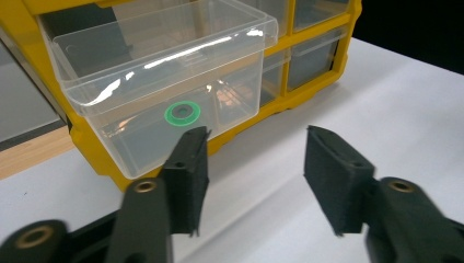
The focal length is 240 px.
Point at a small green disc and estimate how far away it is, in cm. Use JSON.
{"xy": [183, 112], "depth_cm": 15.4}
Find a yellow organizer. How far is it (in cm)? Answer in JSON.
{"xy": [316, 21], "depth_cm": 31.5}
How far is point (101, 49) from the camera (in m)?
0.182
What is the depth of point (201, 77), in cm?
14.7
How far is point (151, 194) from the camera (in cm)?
6.7
